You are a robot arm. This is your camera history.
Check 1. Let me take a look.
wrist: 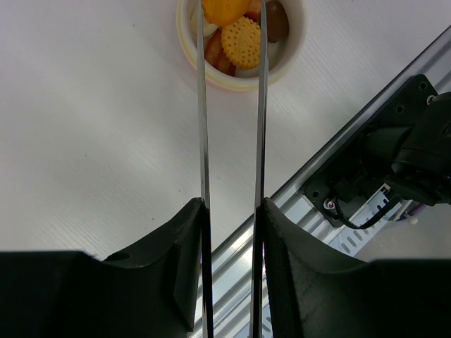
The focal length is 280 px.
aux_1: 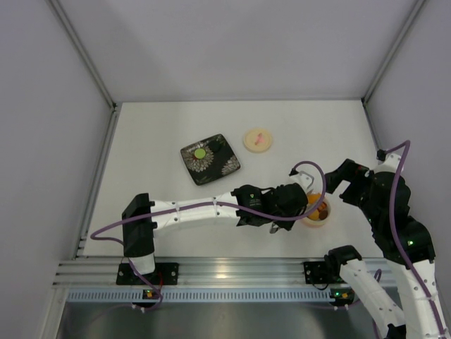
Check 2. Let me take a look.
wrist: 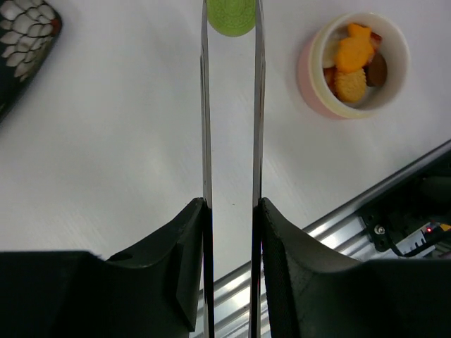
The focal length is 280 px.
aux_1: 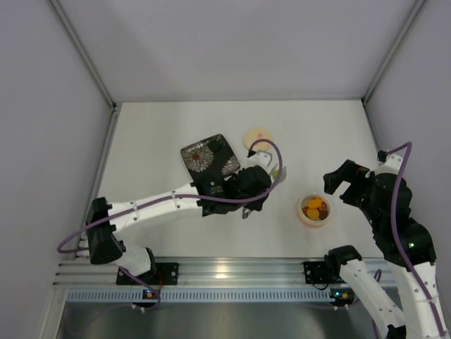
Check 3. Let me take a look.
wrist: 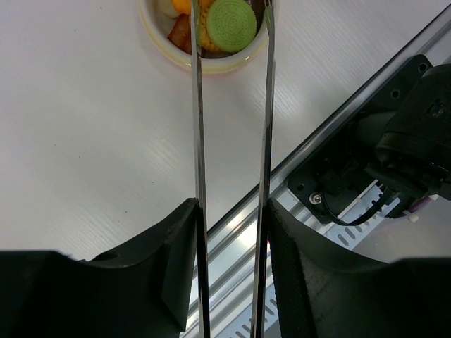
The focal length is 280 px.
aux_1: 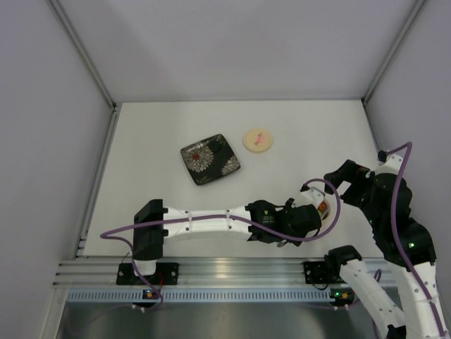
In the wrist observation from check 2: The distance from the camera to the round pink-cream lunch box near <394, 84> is 31 cm.
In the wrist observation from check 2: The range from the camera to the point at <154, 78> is 31 cm.
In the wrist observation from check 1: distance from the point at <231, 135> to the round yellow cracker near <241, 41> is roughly 9 cm
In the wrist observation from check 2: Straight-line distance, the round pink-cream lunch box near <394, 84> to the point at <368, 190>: 14 cm.
